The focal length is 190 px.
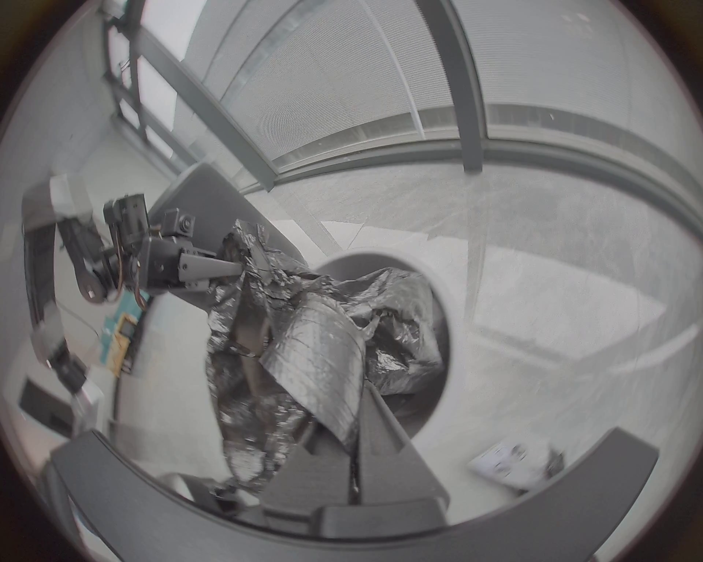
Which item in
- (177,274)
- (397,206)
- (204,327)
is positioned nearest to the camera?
(177,274)

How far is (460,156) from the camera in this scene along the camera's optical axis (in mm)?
545

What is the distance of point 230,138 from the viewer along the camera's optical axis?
1020mm

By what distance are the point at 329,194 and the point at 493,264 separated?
0.749 metres

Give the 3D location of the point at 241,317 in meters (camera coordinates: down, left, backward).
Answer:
(0.033, 0.104, -0.162)

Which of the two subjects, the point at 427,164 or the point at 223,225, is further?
the point at 427,164

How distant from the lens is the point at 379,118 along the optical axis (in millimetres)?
634

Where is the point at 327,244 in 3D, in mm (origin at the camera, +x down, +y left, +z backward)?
(-132, 81, -654)

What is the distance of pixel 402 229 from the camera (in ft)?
1.721

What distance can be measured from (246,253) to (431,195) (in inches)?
22.56

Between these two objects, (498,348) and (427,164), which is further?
(427,164)

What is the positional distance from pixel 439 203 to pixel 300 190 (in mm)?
850

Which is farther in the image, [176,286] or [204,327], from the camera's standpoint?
[204,327]

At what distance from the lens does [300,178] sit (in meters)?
1.173

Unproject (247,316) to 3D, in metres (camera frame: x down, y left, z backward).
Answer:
(0.033, 0.097, -0.163)

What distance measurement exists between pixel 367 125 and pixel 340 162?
24.9cm

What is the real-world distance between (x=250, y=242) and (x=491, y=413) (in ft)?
1.409

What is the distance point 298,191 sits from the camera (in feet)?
3.481

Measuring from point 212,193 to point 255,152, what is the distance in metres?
1.260

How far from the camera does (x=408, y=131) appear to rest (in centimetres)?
63.3

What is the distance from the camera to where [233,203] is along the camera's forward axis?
36.9cm

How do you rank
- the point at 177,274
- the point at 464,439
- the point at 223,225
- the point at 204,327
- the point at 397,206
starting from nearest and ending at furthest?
the point at 177,274 < the point at 464,439 < the point at 223,225 < the point at 397,206 < the point at 204,327

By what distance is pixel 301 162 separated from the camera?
1124 millimetres
